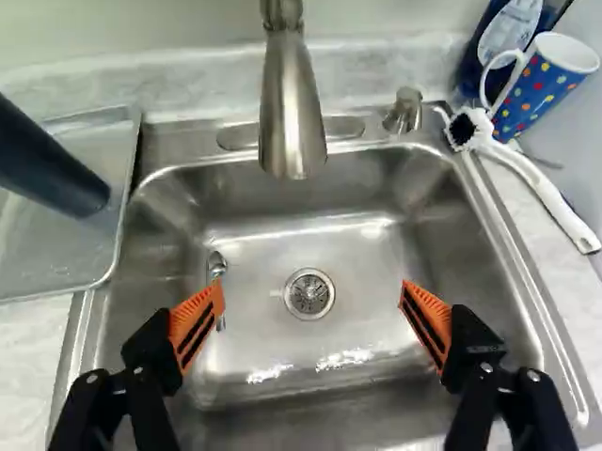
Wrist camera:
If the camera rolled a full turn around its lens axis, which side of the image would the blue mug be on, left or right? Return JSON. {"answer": "right"}
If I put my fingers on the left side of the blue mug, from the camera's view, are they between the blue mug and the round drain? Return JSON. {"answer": "yes"}
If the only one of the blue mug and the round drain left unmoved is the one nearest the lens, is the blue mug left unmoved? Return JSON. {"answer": "yes"}
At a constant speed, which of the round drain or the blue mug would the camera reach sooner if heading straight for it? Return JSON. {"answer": "the blue mug"}
